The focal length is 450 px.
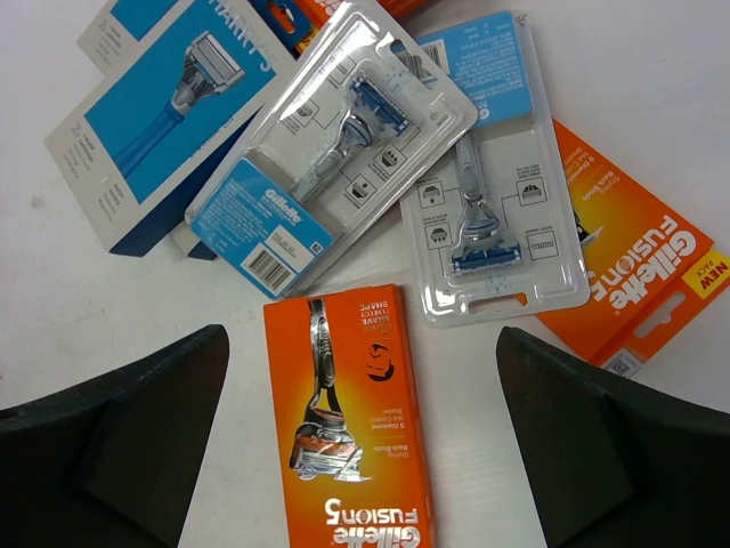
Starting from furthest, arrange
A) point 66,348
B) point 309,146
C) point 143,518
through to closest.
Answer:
point 66,348 → point 309,146 → point 143,518

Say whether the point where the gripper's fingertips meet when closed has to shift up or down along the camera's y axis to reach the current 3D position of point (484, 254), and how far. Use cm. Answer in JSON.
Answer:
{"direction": "up", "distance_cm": 3.0}

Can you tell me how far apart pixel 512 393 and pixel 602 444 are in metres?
0.05

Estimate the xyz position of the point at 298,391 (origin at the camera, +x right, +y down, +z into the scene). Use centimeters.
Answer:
(-4.5, 8.3, 31.5)

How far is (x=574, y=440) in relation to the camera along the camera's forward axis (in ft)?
0.30

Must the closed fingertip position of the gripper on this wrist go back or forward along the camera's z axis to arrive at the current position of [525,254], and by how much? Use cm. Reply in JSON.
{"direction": "forward", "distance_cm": 12.5}

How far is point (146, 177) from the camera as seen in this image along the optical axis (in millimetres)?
315

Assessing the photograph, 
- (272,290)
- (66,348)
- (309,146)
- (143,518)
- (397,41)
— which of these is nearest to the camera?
(143,518)

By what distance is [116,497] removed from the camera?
85mm

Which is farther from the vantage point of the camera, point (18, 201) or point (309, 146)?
point (18, 201)

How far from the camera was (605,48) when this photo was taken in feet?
0.98

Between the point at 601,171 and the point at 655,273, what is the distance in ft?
0.22

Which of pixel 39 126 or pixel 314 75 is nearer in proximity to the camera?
pixel 314 75

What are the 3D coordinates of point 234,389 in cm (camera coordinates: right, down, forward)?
(-10.2, 9.3, 35.7)

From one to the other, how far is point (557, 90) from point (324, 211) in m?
0.18

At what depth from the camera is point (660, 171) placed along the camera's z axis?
11.20 inches

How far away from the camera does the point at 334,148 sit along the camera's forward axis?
0.28m

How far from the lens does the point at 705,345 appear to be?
0.885ft

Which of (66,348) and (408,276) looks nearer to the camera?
(408,276)

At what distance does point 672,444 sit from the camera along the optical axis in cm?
6.2

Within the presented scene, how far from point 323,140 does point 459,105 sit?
8.7cm

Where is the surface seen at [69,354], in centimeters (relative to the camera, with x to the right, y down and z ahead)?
(-26.9, 7.5, 40.6)

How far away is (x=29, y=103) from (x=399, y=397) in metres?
0.46

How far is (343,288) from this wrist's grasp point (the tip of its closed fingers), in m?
0.19

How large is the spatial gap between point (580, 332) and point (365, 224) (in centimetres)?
15.1

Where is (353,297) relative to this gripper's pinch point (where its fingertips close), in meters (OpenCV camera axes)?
(-0.004, -0.002, 0.160)

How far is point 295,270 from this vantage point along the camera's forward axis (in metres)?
0.31
